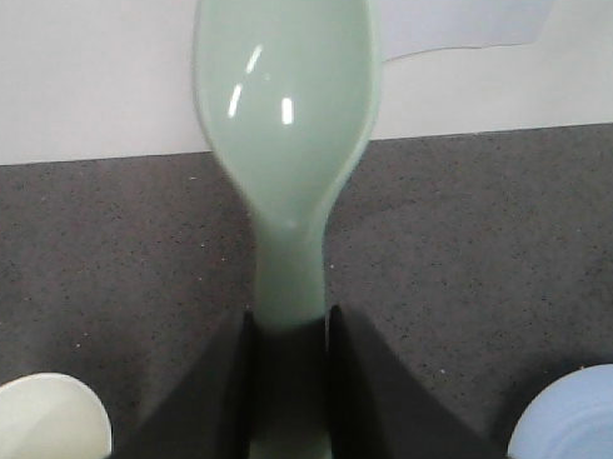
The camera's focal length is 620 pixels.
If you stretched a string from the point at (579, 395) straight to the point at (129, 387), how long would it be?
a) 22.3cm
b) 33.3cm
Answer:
b
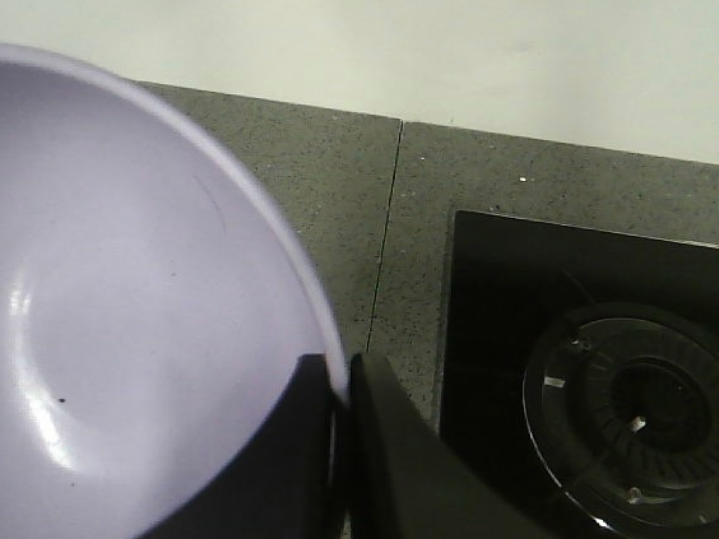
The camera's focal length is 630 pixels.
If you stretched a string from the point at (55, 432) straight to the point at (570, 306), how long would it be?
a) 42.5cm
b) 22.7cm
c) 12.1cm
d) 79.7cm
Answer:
a
